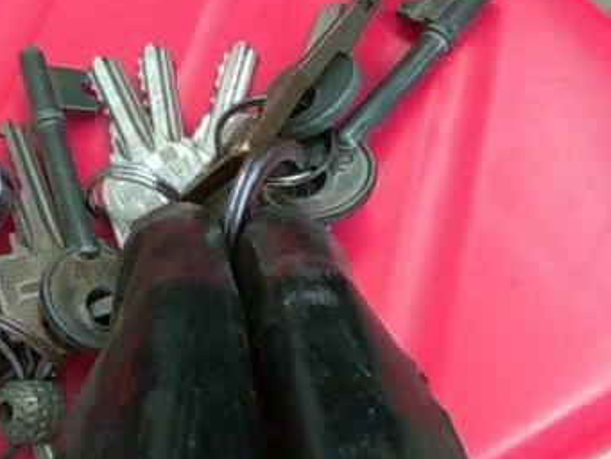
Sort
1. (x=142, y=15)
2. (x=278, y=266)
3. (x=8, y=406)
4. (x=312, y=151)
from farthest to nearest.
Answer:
(x=142, y=15)
(x=312, y=151)
(x=8, y=406)
(x=278, y=266)

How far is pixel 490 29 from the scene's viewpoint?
0.448ft

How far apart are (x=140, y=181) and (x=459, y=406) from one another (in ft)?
0.205

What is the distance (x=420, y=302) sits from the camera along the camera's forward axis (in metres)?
0.115

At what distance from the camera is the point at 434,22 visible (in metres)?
0.133

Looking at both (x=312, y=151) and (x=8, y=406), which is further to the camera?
(x=312, y=151)

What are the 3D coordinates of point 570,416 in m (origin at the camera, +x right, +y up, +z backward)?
(0.036, -0.026, -0.106)

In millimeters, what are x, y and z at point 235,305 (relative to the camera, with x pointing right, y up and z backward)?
(-7, -7, -68)

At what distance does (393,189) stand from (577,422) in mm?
44

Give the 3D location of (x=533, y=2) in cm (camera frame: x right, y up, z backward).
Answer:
(4.1, 4.2, -13.8)

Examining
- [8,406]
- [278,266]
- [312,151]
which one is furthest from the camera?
[312,151]

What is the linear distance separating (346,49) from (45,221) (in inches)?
2.44

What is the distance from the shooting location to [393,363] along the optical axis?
0.213ft

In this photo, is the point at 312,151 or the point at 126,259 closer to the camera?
the point at 126,259

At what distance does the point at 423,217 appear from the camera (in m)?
0.121

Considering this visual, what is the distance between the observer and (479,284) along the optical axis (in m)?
0.115

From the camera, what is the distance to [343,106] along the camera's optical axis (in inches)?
5.08

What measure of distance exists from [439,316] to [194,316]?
58 mm

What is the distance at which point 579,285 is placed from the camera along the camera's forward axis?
0.114 m

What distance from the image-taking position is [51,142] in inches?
5.03

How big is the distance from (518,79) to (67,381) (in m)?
0.092

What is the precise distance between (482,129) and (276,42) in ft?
0.143

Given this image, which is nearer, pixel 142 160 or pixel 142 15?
pixel 142 160
